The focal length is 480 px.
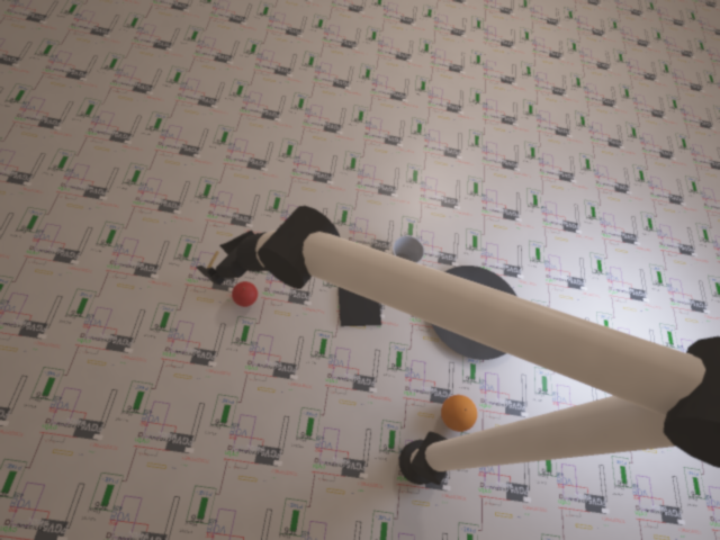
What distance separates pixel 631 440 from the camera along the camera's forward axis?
44.4 centimetres

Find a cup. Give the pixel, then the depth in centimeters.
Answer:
(408, 249), 129.9 centimeters

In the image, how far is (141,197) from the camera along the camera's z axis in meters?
1.271

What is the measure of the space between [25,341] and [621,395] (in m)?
1.170

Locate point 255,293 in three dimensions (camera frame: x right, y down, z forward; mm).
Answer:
(-249, 55, 1160)

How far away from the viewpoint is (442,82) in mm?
1639

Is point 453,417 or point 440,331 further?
point 440,331

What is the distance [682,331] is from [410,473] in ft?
2.935

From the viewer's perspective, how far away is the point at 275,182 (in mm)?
1357

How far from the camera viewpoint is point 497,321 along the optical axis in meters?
0.441

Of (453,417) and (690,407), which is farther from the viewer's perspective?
(453,417)

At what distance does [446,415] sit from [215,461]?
1.677ft

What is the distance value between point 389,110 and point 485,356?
0.824 m

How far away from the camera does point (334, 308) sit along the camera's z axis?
1222 mm

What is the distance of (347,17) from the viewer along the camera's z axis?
1.705 metres

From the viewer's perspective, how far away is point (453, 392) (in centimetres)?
117.8

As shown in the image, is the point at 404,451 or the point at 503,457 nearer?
the point at 503,457

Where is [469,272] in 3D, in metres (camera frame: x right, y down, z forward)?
(0.298, 0.008, 1.315)

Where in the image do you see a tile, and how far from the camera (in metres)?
(358,309), 1.222 metres
